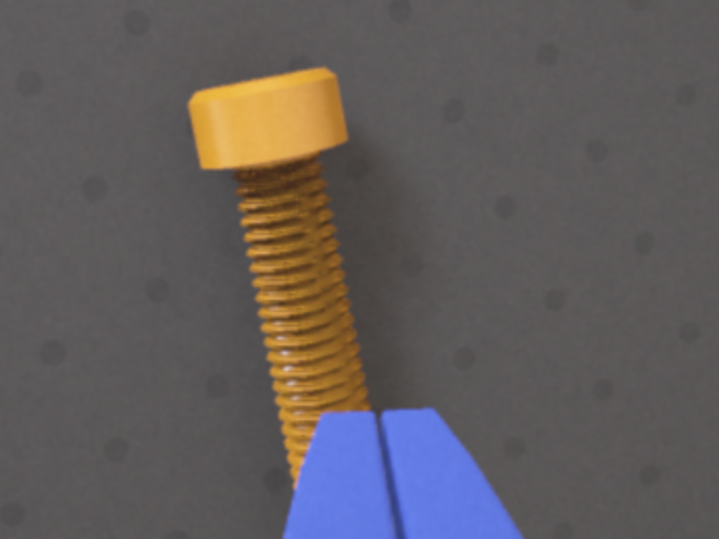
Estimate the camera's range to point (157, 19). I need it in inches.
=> 8.2
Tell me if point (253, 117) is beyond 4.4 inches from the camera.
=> Yes.
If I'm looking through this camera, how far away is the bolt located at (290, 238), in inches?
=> 8.0
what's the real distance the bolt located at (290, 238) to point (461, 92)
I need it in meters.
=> 0.057
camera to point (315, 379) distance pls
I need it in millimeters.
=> 209
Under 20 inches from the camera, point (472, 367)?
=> Yes.
